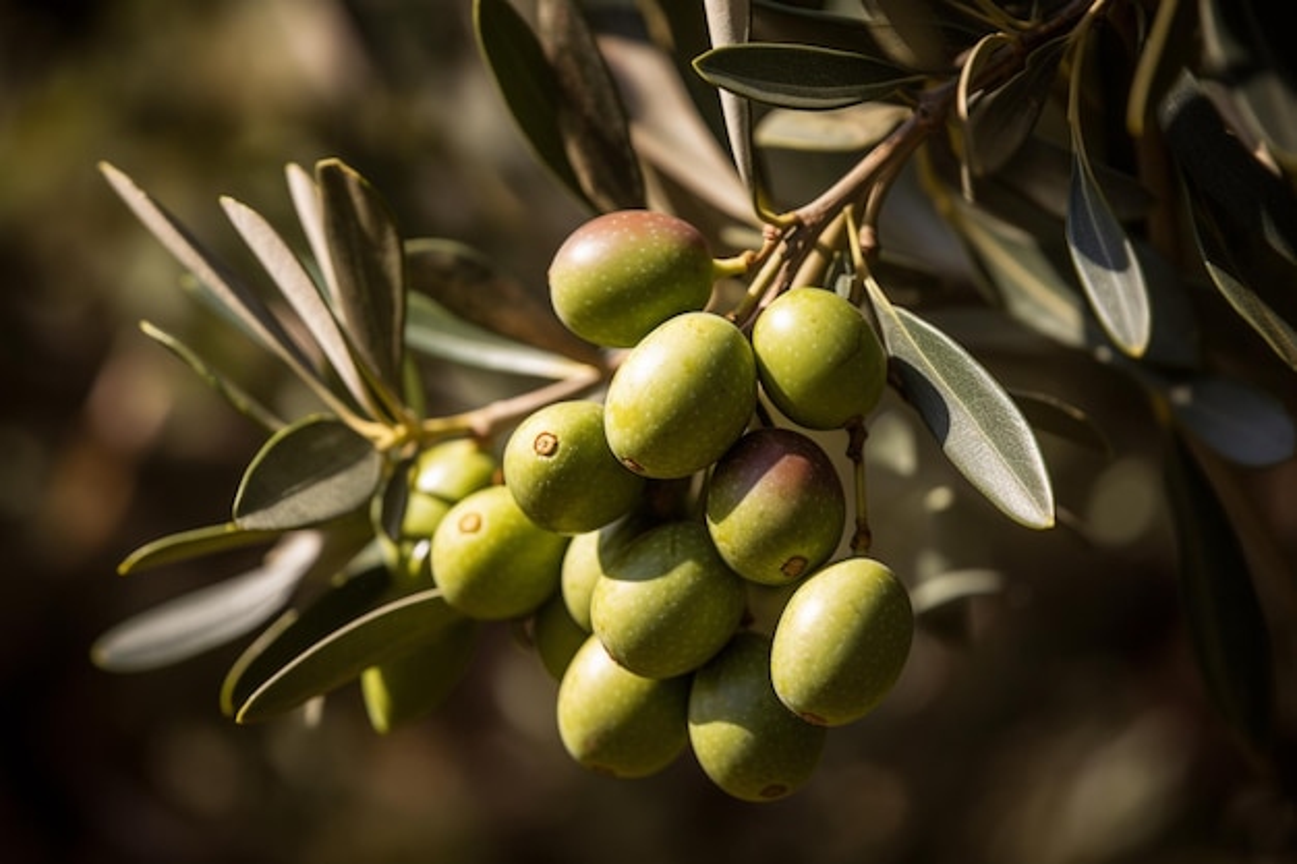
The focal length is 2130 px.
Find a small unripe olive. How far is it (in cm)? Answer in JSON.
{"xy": [628, 276], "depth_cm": 27.7}
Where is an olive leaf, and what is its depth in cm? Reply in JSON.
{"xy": [1219, 599], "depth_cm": 34.1}
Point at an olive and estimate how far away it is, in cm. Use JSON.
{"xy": [748, 726], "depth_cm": 27.7}
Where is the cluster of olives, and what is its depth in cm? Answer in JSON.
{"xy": [680, 523], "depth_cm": 28.6}
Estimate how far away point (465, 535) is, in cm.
29.6
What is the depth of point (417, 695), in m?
0.321
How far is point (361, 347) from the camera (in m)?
0.328
